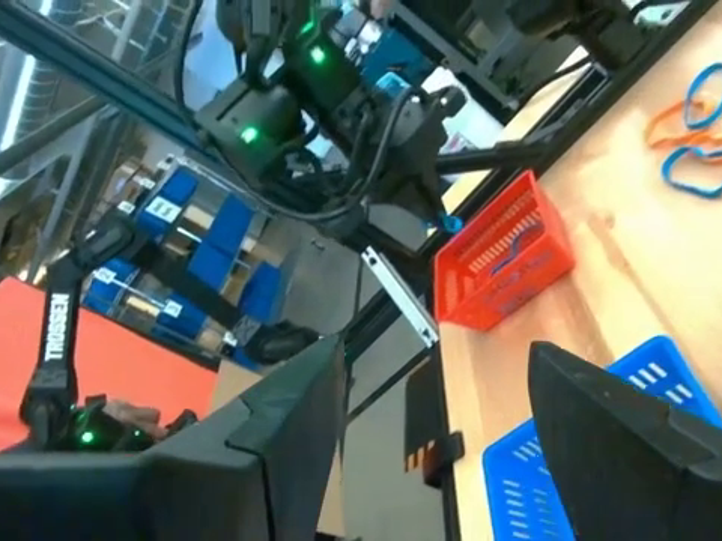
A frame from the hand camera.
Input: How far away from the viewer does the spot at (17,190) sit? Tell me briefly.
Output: 12.2 feet from the camera.
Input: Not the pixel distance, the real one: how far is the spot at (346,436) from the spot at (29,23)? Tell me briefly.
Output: Straight line: 7.4 feet.
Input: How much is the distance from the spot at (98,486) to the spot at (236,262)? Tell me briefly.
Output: Close to 13.4 feet.
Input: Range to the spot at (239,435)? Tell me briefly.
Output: 0.2 feet.
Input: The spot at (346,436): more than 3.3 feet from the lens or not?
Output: Yep
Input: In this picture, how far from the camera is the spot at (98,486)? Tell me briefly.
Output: About 0.1 feet.
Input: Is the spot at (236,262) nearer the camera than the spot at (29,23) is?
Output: Nope
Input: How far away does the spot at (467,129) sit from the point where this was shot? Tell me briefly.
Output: Somewhere near 7.1 feet.
